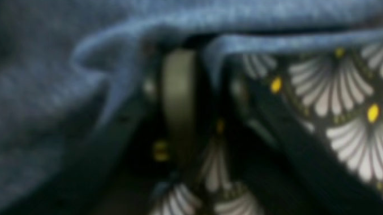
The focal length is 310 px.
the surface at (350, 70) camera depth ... 0.110 m
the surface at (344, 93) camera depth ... 0.111 m
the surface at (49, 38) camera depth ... 0.104 m
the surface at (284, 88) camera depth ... 0.111 m
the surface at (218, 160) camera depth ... 0.106 m
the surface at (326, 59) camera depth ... 0.108 m
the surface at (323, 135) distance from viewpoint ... 0.114 m
